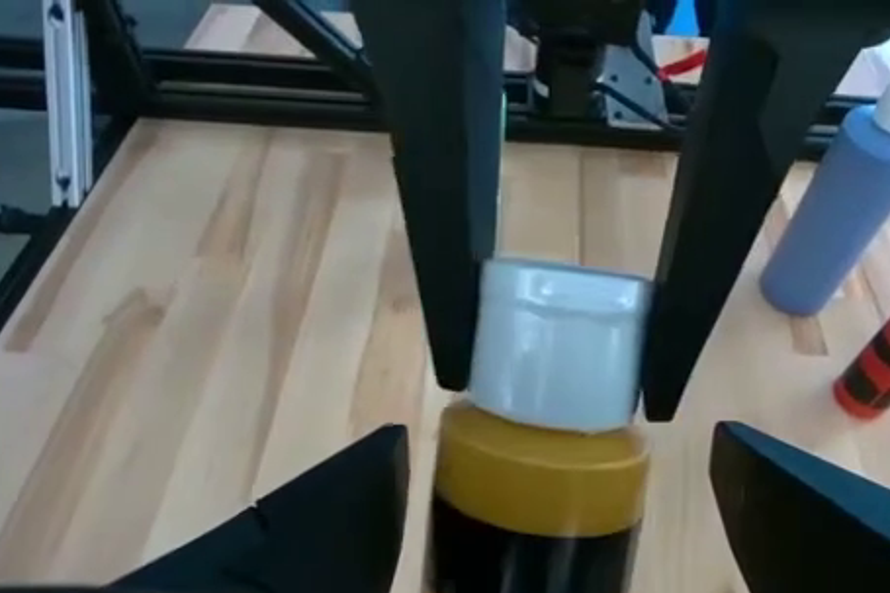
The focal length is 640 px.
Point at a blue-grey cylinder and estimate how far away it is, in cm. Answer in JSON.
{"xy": [873, 165], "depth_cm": 33.9}
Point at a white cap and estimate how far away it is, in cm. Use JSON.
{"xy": [560, 333], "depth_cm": 8.4}
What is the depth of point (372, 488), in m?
0.086
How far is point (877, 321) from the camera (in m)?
0.441
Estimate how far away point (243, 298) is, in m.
0.428
